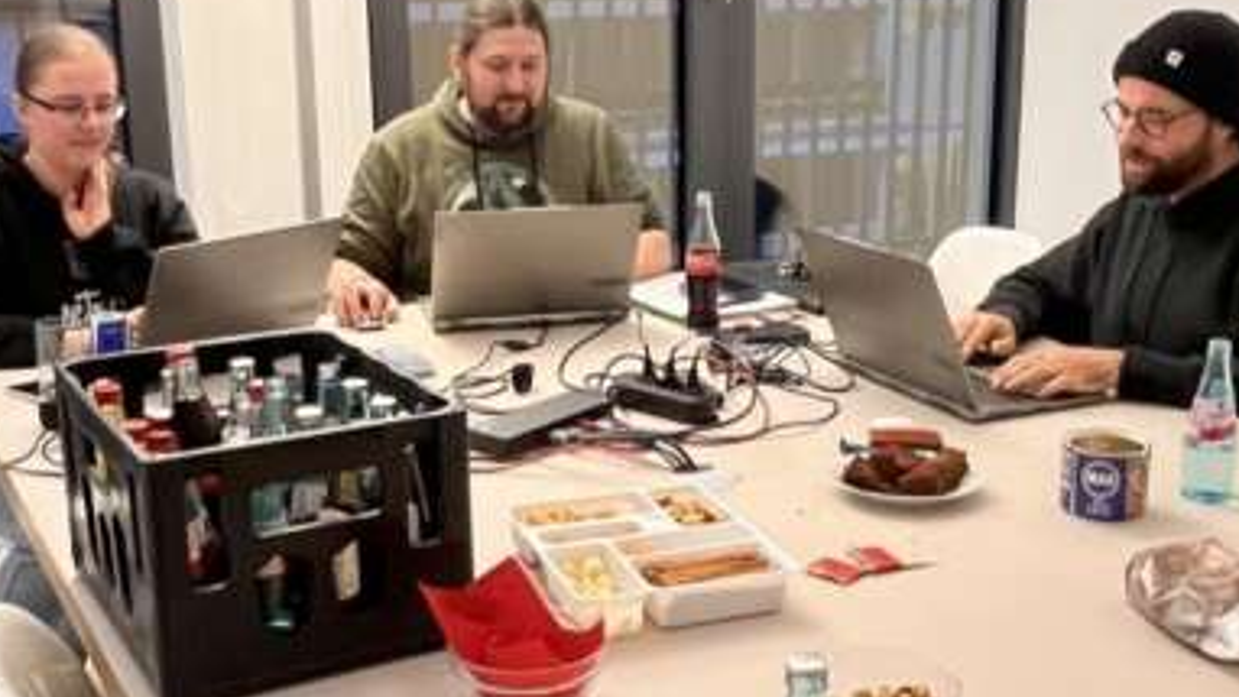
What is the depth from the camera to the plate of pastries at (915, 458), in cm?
212.1
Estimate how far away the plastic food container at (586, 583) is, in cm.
174.4
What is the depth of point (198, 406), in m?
1.704
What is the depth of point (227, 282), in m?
2.643
